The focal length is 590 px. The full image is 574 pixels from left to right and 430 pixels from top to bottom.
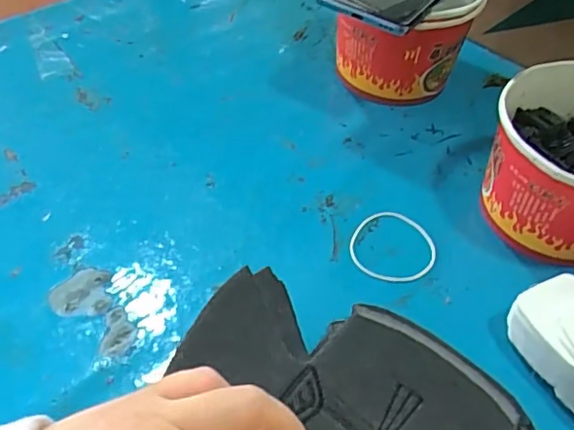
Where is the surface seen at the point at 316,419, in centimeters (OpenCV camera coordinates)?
(1.2, 8.6, 24.5)

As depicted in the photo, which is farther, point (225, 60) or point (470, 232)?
point (225, 60)

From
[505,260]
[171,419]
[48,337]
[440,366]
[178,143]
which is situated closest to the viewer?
[171,419]

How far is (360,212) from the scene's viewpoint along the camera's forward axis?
1.335 feet

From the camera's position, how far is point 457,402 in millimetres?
255

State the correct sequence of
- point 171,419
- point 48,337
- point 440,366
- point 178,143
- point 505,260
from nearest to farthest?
point 171,419 → point 440,366 → point 48,337 → point 505,260 → point 178,143

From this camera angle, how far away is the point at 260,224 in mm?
394

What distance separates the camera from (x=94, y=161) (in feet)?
1.401

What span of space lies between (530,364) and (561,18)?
31.4 centimetres

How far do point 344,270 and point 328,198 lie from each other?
0.063m

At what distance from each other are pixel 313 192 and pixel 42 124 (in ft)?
0.706

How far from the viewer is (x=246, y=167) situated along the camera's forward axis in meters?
0.424

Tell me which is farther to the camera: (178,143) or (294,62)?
(294,62)

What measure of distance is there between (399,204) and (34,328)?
0.247 m

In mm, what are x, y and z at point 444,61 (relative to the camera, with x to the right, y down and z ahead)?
(123, -120, 459)

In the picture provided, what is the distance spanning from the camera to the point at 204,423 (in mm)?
197

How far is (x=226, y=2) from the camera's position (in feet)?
1.928

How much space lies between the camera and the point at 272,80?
1.650ft

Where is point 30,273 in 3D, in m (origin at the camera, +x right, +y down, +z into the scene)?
(-0.154, 0.035, 0.353)

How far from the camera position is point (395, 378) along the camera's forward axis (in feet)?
0.853

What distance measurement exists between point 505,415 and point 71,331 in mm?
230

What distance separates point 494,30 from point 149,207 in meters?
0.355

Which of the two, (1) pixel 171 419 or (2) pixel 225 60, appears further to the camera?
(2) pixel 225 60
